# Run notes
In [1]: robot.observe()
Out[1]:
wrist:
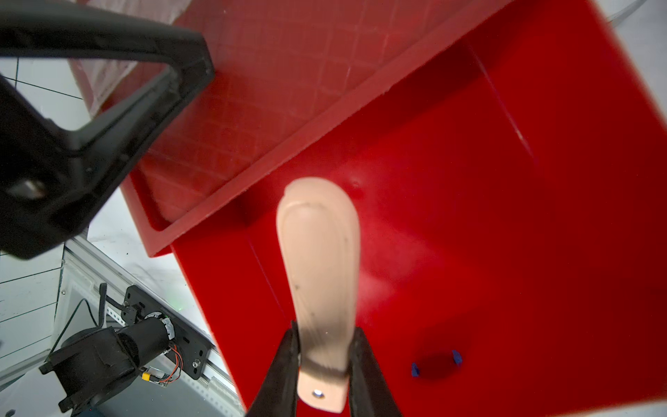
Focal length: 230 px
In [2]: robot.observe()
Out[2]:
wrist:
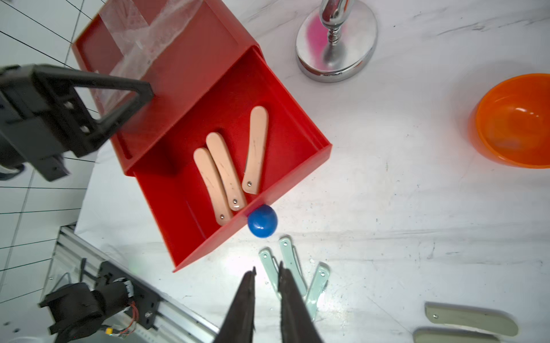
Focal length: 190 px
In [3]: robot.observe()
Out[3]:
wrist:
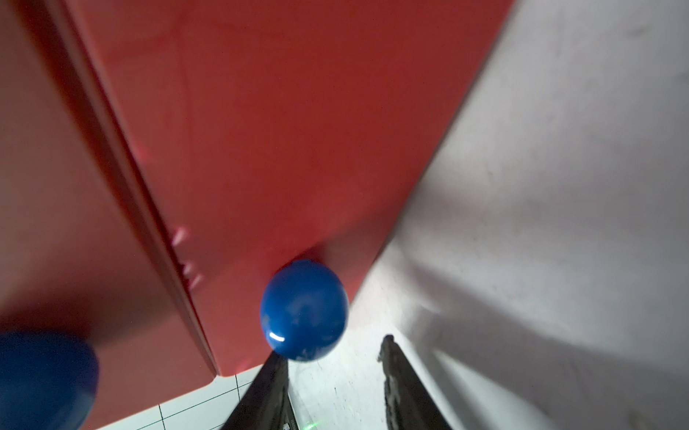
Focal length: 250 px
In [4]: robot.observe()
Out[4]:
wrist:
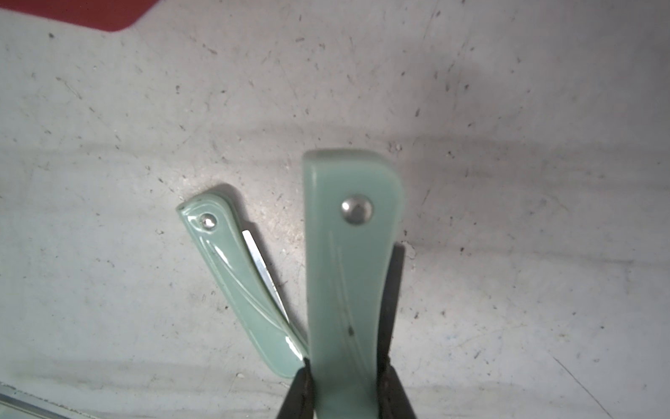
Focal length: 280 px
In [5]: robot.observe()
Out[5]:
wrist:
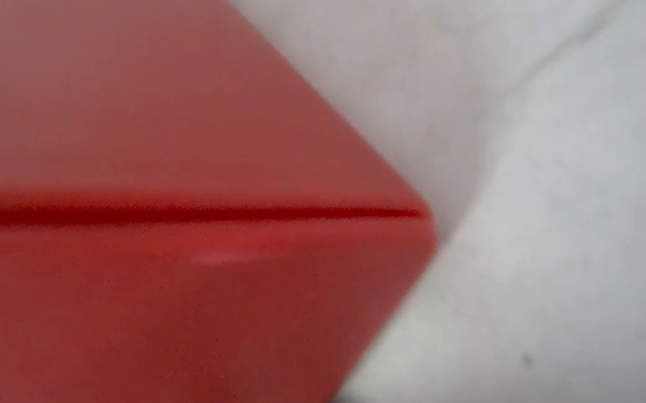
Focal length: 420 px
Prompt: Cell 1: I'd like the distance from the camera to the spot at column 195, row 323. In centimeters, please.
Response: About 40.0 cm

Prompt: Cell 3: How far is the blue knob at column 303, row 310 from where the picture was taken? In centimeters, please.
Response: About 7.5 cm

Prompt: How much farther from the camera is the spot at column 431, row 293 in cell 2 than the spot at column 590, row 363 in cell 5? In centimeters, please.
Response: 24.3 cm

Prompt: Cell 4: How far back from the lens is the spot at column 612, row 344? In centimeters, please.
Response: About 13.1 cm

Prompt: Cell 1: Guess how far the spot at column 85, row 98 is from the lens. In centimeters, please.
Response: About 11.4 cm

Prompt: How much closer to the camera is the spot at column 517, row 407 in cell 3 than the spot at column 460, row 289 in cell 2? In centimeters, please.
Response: 21.4 cm

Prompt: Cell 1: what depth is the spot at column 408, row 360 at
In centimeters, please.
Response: About 12.5 cm

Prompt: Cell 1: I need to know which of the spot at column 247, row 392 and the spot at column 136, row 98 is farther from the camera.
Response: The spot at column 247, row 392

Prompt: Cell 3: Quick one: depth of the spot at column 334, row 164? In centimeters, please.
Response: About 6.0 cm

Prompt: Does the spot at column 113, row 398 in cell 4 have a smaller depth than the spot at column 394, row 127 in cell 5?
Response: No

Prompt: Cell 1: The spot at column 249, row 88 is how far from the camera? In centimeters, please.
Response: About 9.3 cm

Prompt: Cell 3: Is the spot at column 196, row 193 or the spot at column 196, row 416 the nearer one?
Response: The spot at column 196, row 193

